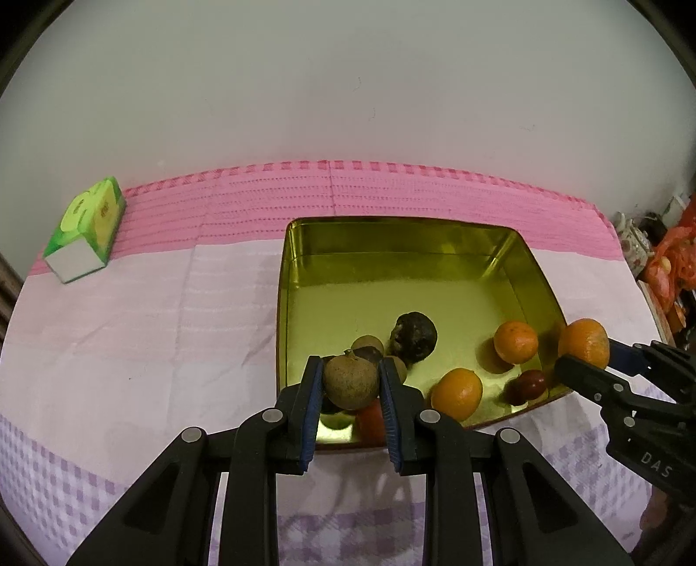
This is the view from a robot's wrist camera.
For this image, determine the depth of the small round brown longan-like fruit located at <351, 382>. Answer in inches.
About 4.2 inches
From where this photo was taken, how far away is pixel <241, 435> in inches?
About 2.5 inches
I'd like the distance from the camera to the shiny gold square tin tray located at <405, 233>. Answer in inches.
About 9.7 inches
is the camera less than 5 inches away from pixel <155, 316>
No
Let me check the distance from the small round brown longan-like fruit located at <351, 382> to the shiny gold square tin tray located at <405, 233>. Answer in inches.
About 6.9 inches
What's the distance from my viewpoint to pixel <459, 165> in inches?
About 14.9 inches
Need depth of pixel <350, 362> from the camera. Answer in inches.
About 4.4 inches
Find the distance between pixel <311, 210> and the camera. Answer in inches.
About 11.8 inches
